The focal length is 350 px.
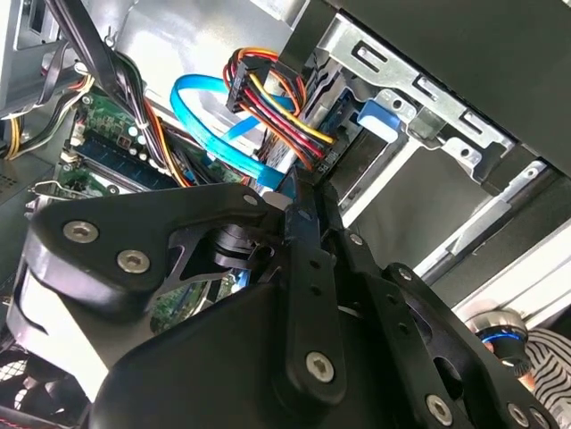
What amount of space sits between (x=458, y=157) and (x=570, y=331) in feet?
2.42

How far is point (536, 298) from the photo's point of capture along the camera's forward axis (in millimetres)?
393

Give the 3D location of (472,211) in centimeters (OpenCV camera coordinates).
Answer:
(8.1, 0.0, 15.2)

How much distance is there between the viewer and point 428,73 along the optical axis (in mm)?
117

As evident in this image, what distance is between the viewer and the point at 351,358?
0.264ft

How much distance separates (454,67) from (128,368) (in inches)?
4.73

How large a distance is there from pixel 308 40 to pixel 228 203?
5.9 cm

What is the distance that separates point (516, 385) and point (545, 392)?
29.97 inches

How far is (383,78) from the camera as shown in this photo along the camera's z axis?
0.395 feet

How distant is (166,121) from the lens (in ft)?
0.94

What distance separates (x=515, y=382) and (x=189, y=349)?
8.5 centimetres

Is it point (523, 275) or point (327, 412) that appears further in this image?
point (523, 275)

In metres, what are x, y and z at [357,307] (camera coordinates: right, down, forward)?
(0.021, 0.027, 0.102)

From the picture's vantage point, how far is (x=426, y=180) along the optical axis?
0.744 ft

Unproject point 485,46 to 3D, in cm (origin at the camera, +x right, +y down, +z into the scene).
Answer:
(6.2, -5.1, 10.8)

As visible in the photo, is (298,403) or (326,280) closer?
(298,403)

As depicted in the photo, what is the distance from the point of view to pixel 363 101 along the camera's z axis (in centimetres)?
13.9

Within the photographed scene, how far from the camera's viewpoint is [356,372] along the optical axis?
78 millimetres

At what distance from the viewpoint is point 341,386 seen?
64 millimetres

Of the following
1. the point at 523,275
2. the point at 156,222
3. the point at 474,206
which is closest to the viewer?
the point at 156,222

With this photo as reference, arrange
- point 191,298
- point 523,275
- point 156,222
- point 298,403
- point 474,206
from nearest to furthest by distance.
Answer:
point 298,403, point 156,222, point 474,206, point 191,298, point 523,275

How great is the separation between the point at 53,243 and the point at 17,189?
0.949 ft

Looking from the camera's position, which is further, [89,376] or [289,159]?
[289,159]
